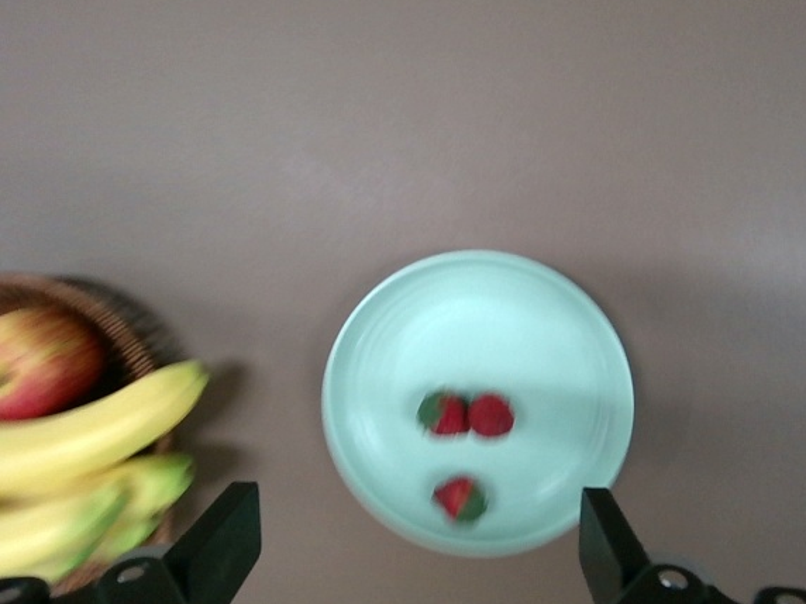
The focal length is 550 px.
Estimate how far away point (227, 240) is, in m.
0.375
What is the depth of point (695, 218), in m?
0.343
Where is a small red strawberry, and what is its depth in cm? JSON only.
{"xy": [461, 496], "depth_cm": 36.4}
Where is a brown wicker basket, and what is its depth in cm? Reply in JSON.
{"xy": [104, 309], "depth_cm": 36.2}
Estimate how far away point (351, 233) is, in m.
0.366
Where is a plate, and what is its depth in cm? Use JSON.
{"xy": [471, 323], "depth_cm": 36.2}
